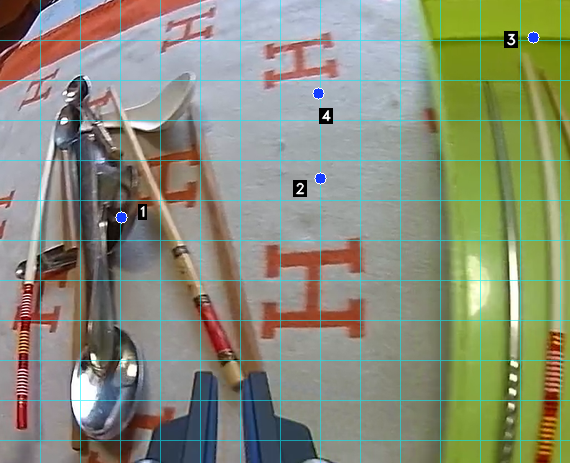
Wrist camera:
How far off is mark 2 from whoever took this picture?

21.7 cm

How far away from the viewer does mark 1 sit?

23.7 cm

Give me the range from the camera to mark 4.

24.3 cm

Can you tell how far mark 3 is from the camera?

21.1 cm

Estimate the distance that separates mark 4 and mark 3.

13.7 cm

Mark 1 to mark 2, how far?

11.3 cm

